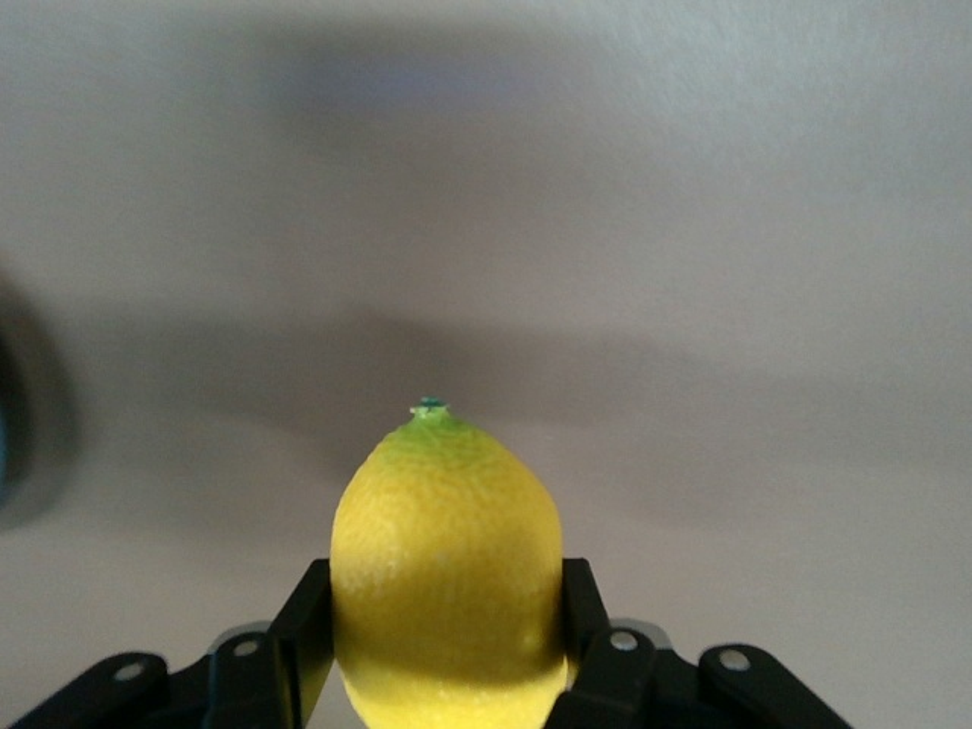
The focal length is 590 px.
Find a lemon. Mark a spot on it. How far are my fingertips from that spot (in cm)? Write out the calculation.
Where the fingertips would meet: pixel (451, 580), depth ≈ 16.4 cm
Lemon: pixel (447, 545), depth ≈ 13.4 cm
Ahead = object depth − fingertip depth = 13.4 − 16.4 = -3.0 cm
Right of the fingertips ≈ 0.1 cm
Down from the fingertips ≈ -1.9 cm
Distance = √(ahead² + right² + down²) = √((-3.0)² + 0.1² + (-1.9)²) = 3.6 cm
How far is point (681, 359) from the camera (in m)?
0.226
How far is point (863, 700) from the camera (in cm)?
30.0
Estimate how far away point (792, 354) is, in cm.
22.1
